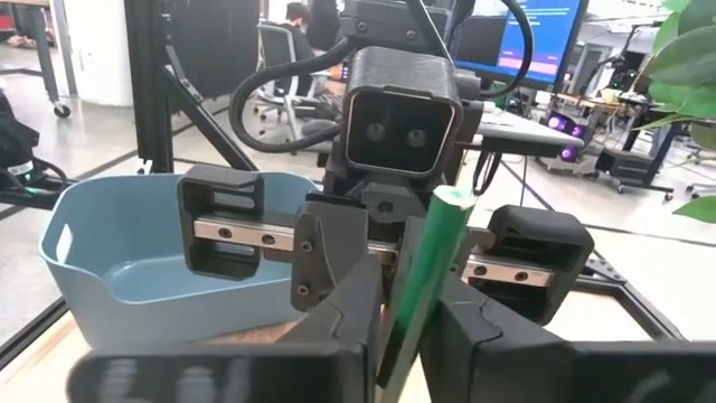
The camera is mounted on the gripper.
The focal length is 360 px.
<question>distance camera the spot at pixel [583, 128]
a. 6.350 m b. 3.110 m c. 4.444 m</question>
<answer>c</answer>
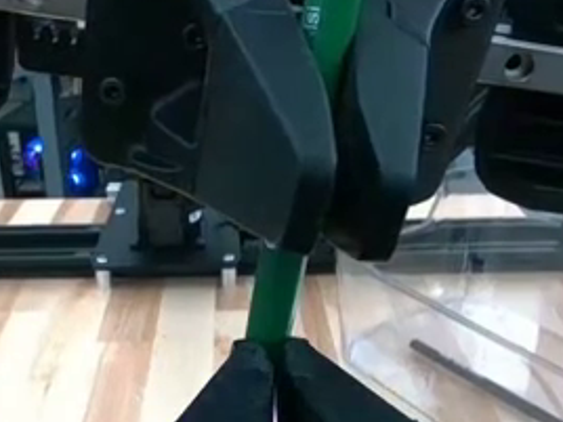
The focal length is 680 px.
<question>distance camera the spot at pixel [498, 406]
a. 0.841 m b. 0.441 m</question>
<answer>b</answer>
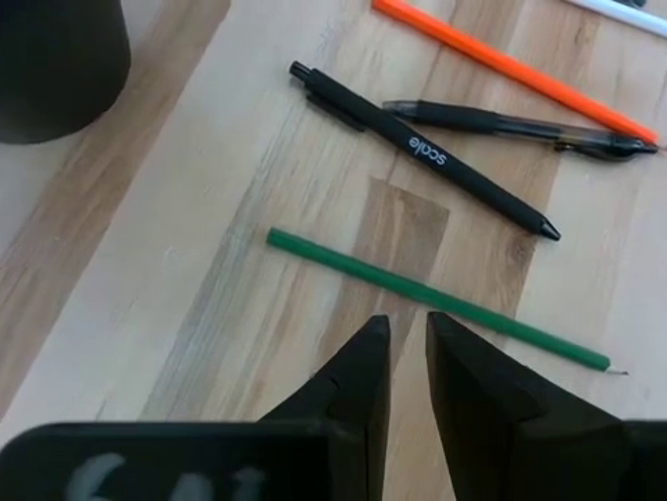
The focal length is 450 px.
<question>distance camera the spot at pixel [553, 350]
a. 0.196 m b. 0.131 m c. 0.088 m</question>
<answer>a</answer>
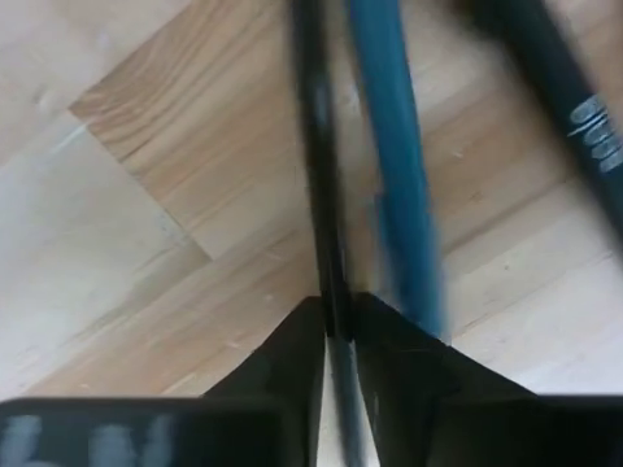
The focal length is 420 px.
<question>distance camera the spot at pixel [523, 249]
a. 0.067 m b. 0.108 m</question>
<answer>b</answer>
